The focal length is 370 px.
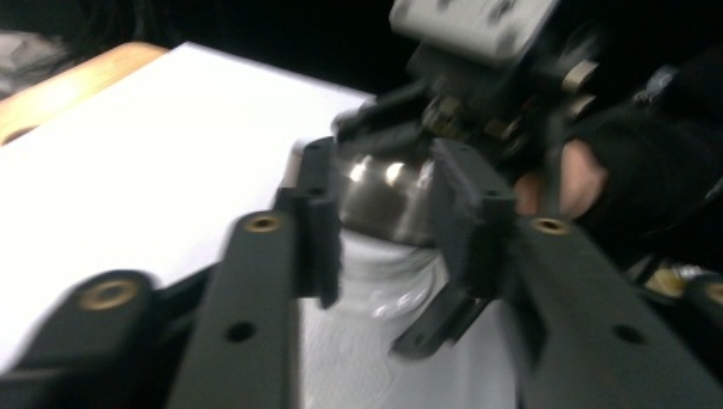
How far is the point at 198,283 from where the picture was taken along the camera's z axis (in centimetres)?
7.6

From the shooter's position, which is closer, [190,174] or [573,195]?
[573,195]

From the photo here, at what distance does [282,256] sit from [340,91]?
497 mm

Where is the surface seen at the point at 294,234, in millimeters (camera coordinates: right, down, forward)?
(-15, 6, 80)

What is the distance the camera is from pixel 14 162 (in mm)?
345

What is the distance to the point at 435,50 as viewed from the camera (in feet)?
0.476

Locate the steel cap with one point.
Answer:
(384,200)

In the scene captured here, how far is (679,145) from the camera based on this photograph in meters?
0.234

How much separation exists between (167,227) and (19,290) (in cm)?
10.3

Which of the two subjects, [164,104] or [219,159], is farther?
[164,104]

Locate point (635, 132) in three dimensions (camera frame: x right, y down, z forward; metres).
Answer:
(0.171, -0.046, 0.230)

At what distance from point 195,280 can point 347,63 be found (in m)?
0.939

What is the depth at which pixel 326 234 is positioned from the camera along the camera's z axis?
88mm

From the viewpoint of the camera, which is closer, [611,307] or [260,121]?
[611,307]

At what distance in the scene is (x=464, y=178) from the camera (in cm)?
9.3

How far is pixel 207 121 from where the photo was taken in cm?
43.4

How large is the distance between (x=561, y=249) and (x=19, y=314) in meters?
0.331

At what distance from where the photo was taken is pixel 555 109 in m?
0.140
